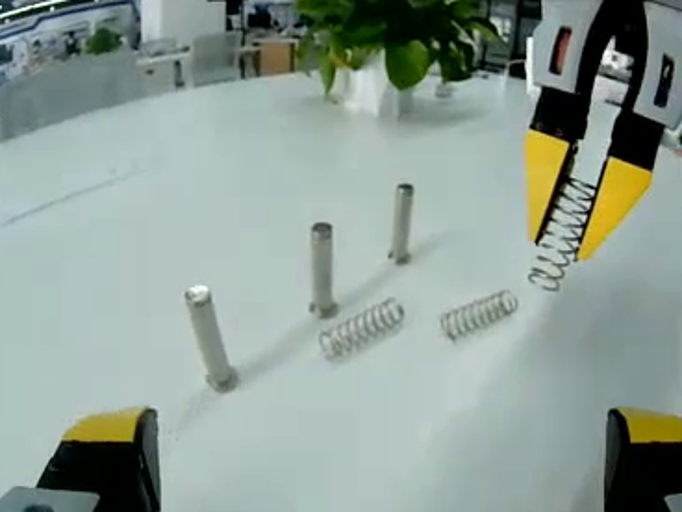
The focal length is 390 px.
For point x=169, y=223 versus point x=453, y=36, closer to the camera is point x=169, y=223.
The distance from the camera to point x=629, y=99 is 125 millimetres.
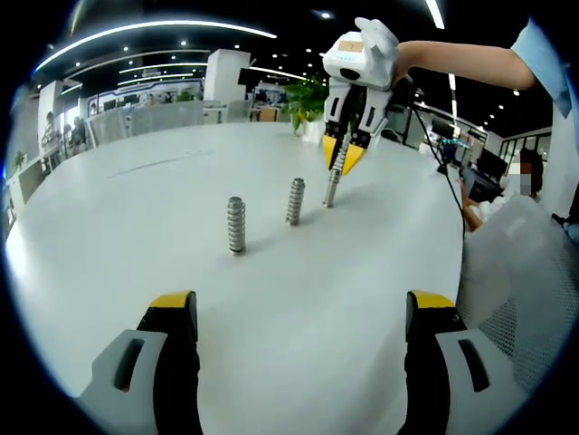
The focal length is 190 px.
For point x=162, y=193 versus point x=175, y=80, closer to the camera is point x=162, y=193.
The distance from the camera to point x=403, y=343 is 112 millimetres.
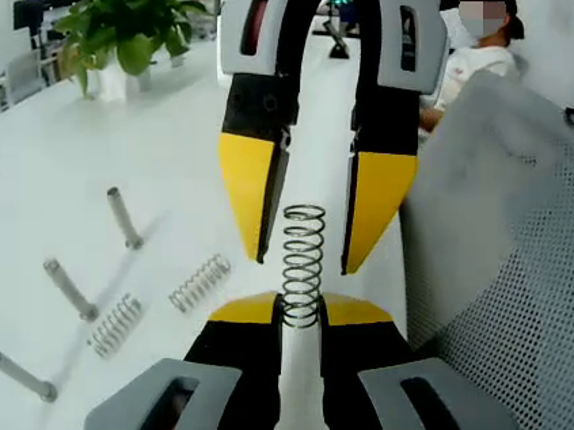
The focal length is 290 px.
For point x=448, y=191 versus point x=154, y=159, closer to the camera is point x=448, y=191.
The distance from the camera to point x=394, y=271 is 214 millimetres.
